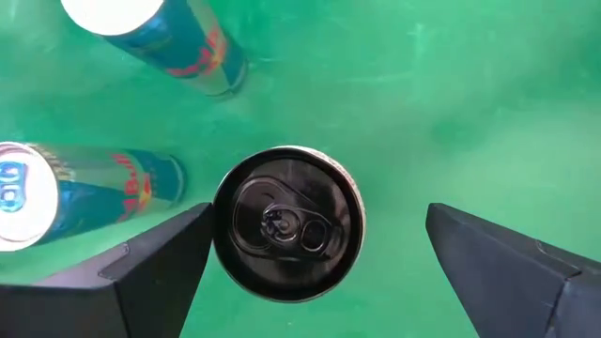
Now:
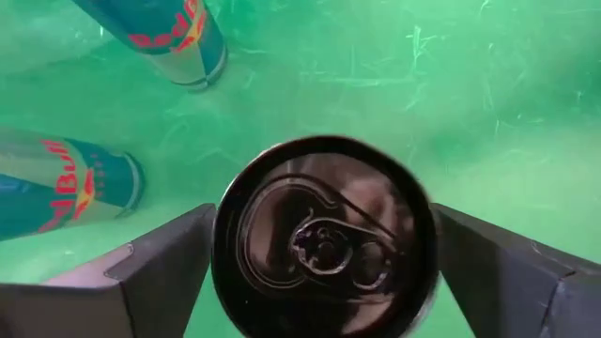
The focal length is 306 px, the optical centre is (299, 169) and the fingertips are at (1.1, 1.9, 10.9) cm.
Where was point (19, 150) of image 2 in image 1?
[94, 164]
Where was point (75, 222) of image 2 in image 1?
[139, 214]
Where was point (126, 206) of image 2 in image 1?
[174, 199]
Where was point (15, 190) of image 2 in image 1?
[95, 195]
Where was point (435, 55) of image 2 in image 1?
[437, 50]
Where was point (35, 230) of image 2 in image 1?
[113, 221]
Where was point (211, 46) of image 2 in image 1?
[232, 62]
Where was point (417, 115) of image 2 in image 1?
[420, 106]
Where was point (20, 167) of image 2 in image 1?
[97, 177]
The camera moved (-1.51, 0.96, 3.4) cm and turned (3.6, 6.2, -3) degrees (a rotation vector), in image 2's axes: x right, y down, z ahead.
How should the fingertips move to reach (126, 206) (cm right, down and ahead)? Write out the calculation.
In image 1: (174, 199)
Lens distortion: small
Without the rotation = (174, 199) rotated by (-3.6, -6.2, 3) degrees = (130, 213)
Parallax in y = 213 − 206 = 7 px, too small to triangulate
Depth by eye ≈ 21.2 cm
Right of the camera = (x − centre x) × depth / focal length = (126 − 299) × 21.2 / 306 = -12.0 cm
Down from the camera = (y − centre y) × depth / focal length = (206 − 169) × 21.2 / 306 = 2.6 cm
From the fingertips = (right, down, depth) − fingertips = (-12.0, 2.6, 21.2) − (1.1, 1.9, 10.9) = (-13.1, 0.7, 10.3) cm
If I closed now, would that point be between the fingertips? no
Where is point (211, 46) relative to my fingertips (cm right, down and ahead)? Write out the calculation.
In image 1: (232, 62)
Lens distortion: small
Without the rotation = (232, 62) rotated by (-3.6, -6.2, 3) degrees = (203, 76)
Parallax in y = 76 − 46 = 30 px
Pixels from centre = 76 − 169 = -93 px
Depth = (focal length × move down − pixels from centre × move ahead) / parallax = (306 × 0.96 − (-93) × 3.4) / 30 = (293.76 − (-316.2)) / 30 = 609.96 / 30 = 20.3 cm
Right of the camera = (x − centre x) × depth / focal length = (211 − 299) × 20.3 / 306 = -5.8 cm
Down from the camera = (y − centre y) × depth / focal length = (46 − 169) × 20.3 / 306 = -8.2 cm
From the fingertips = (right, down, depth) − fingertips = (-5.8, -8.2, 20.3) − (1.1, 1.9, 10.9) = (-6.9, -10.1, 9.4) cm
If I closed now, would that point be between the fingertips? no
